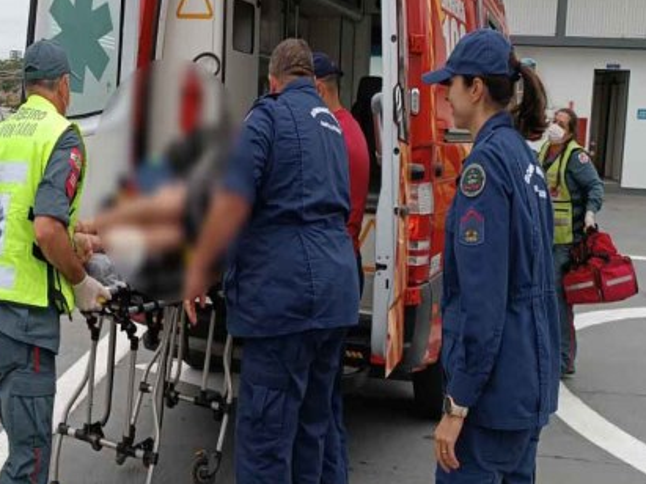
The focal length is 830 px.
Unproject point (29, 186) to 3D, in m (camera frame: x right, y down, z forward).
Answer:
(-0.99, -0.19, 2.70)

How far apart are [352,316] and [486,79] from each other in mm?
997

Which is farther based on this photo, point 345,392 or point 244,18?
point 244,18

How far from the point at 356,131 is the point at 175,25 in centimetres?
166

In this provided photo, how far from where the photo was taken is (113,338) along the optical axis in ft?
11.7

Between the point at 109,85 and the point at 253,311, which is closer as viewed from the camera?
the point at 253,311

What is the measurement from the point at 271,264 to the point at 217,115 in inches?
83.3

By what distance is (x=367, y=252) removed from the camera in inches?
181

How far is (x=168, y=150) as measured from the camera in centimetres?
68

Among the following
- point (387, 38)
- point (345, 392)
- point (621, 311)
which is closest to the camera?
point (387, 38)

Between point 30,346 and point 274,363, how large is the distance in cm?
85

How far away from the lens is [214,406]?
397cm

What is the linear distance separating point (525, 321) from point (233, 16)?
11.0ft

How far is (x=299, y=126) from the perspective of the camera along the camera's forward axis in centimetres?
281

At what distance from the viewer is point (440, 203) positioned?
4.25m

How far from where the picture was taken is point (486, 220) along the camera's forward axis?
93.1 inches

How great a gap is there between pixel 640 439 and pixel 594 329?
2.54 m

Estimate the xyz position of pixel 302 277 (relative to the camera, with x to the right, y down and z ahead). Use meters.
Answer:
(-0.07, 0.12, 2.82)

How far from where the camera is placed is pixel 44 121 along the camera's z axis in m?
2.75

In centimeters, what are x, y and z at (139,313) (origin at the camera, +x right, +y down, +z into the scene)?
(-74, 29, 329)

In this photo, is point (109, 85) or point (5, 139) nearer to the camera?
point (5, 139)

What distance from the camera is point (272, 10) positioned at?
6030 millimetres

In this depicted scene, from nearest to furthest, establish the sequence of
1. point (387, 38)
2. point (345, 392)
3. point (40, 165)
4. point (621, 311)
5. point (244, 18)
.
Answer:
point (40, 165), point (387, 38), point (345, 392), point (244, 18), point (621, 311)
